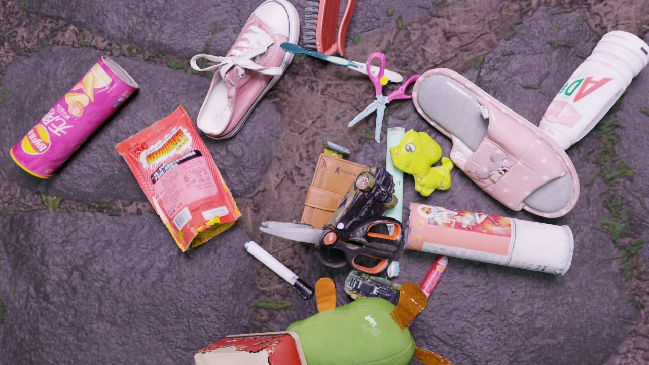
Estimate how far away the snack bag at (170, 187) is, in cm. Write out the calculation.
Opposite edges: (148, 126), (215, 236)
Physical size across the line of sight ≈ 20.0 cm
Size in the image = √((215 − 148)² + (236 − 126)²) = 129 px
Focal length ≈ 470 px
Distance = focal length × physical size / size in the image = 470 × 20.0 / 129 = 72.9 cm
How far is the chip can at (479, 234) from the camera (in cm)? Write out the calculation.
Opposite edges: (408, 226), (573, 252)
Physical size across the line of sight ≈ 23.3 cm
Size in the image = √((573 − 408)² + (252 − 226)²) = 167 px
Distance = focal length × physical size / size in the image = 470 × 23.3 / 167 = 65.6 cm
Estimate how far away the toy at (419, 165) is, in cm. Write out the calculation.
Opposite edges: (402, 136), (448, 189)
Physical size across the line of sight ≈ 10.2 cm
Size in the image = √((448 − 402)² + (189 − 136)²) = 70 px
Distance = focal length × physical size / size in the image = 470 × 10.2 / 70 = 68.5 cm
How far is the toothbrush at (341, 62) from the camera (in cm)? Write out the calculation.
Opposite edges: (281, 44), (402, 79)
Physical size across the line of sight ≈ 18.6 cm
Size in the image = √((402 − 281)² + (79 − 44)²) = 126 px
Distance = focal length × physical size / size in the image = 470 × 18.6 / 126 = 69.4 cm
